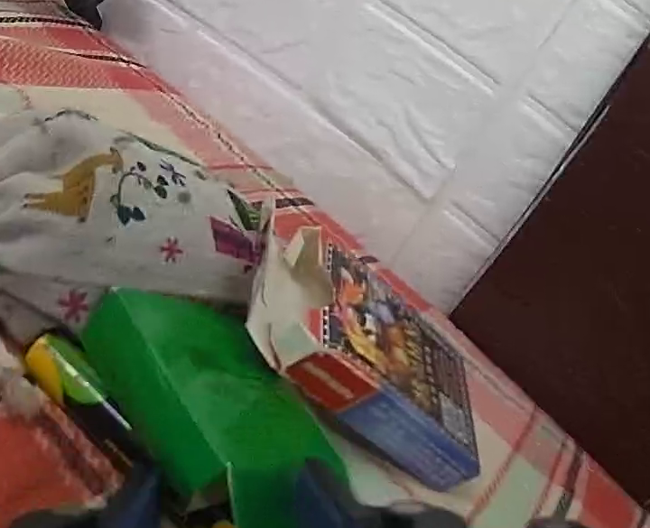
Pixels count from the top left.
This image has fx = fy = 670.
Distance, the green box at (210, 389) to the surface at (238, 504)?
0.03 meters
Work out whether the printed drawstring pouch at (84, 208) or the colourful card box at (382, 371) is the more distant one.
the colourful card box
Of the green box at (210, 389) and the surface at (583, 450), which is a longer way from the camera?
the surface at (583, 450)
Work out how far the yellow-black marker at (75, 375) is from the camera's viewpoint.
0.16 meters
